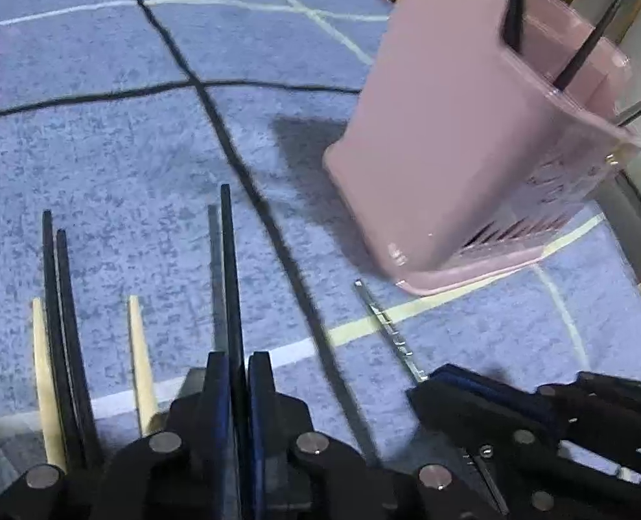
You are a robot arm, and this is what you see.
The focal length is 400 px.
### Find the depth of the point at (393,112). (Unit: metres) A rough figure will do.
Around 0.16 m.

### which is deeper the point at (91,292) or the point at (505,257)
The point at (505,257) is more distant.

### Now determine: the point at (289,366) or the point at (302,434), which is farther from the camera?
The point at (289,366) is the farther one.

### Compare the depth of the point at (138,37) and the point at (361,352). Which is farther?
The point at (138,37) is the more distant one.

